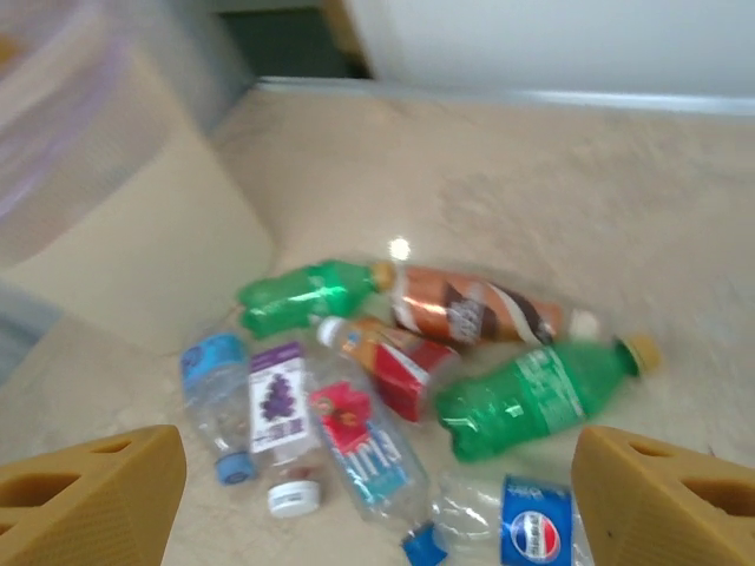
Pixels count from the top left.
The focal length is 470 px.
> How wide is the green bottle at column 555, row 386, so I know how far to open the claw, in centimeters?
5.5 cm.
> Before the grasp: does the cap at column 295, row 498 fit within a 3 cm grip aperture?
No.
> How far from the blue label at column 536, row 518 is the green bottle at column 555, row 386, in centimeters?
8.4 cm.
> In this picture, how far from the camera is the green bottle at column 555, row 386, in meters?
0.316 m.
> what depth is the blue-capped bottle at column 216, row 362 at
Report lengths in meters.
0.442 m.
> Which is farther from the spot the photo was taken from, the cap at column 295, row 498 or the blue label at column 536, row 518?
The cap.
